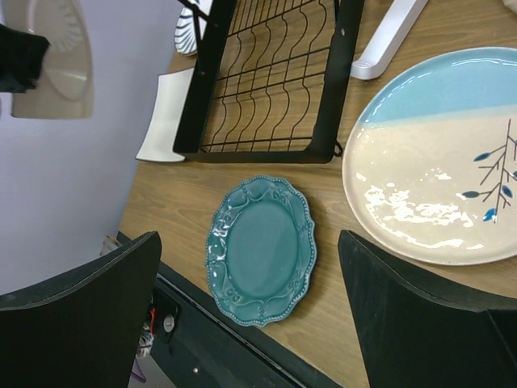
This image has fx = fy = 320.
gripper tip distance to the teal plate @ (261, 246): 30 cm
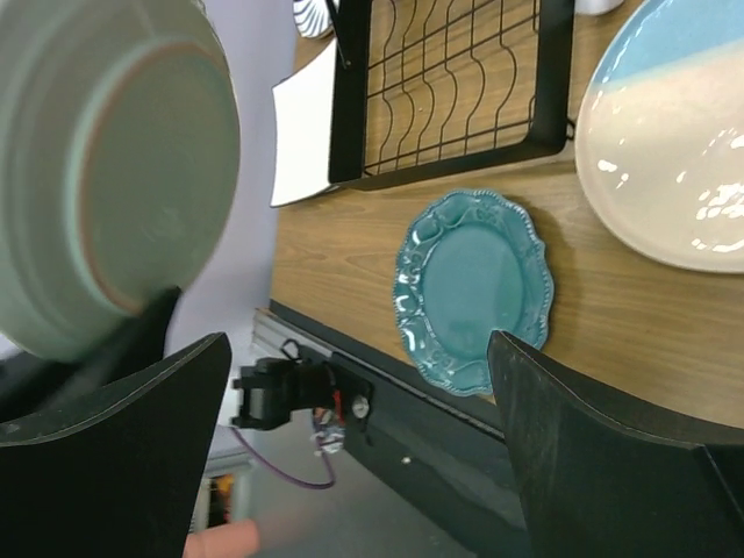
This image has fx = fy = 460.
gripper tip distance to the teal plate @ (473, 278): 33 cm
